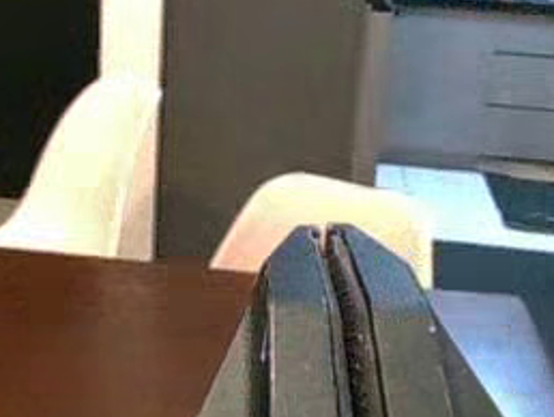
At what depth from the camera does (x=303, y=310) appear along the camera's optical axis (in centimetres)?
8.8

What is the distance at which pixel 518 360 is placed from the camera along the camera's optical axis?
639 mm

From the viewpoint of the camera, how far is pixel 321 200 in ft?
3.043

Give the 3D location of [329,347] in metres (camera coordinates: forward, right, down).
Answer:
(0.084, 0.005, 0.013)

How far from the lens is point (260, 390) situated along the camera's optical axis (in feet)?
0.271

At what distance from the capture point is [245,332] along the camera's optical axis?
0.095 meters

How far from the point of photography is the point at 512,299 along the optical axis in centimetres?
72.5

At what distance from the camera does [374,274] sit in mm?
96

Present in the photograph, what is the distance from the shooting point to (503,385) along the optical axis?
60.2 cm

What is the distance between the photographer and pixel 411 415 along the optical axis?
7.7cm
